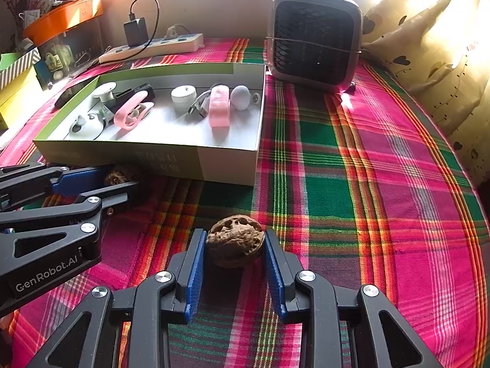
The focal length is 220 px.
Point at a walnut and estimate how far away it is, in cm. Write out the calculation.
Location: (234, 240)
Edge pixels: (206, 241), (263, 241)
Apparent span = 263 − 206 = 57 px
Physical span ≈ 2.9 cm
Depth = focal length × physical span ÷ apparent span = 220 × 2.9 ÷ 57 = 11.2 cm
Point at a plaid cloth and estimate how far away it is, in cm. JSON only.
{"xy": [361, 188], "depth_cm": 15.0}
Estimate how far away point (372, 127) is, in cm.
20.4
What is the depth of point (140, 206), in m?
0.147
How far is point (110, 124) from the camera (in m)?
0.215
